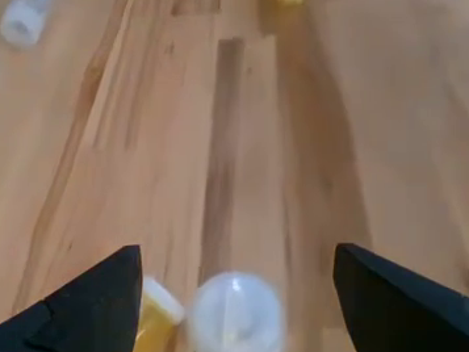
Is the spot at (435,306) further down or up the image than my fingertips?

down

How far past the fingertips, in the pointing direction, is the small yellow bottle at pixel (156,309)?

about 2.5 inches

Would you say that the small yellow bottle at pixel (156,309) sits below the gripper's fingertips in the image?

yes

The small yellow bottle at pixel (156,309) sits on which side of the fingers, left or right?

left

